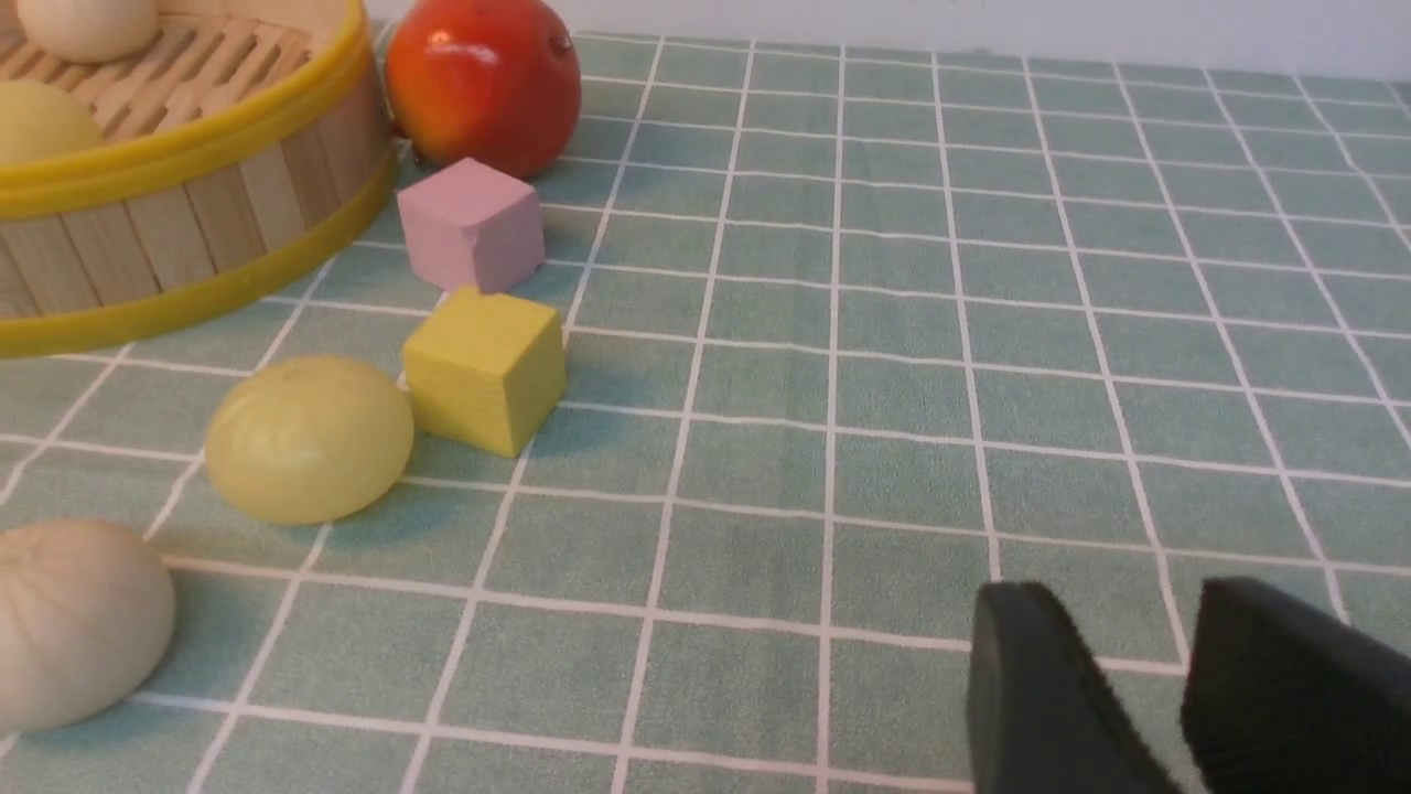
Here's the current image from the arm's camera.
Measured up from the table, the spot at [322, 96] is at 2.2 in.
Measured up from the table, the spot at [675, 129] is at 0.0 in.
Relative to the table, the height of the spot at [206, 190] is 1.8 in.
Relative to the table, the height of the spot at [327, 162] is 1.4 in.
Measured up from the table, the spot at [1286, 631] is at 5.7 in.
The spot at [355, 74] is 2.1 in above the table.
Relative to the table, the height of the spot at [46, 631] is 1.2 in.
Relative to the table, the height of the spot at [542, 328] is 1.3 in.
